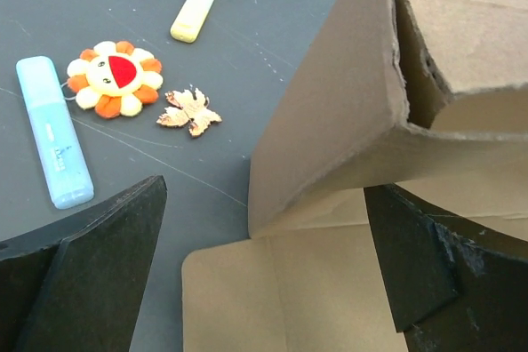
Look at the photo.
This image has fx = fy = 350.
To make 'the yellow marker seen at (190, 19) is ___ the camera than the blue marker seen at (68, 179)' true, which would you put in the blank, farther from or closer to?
farther from
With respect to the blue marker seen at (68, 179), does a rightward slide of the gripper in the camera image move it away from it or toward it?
away from it
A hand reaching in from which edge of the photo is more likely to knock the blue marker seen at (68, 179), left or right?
left
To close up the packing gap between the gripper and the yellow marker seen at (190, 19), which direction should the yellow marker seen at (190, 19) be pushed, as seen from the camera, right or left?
right
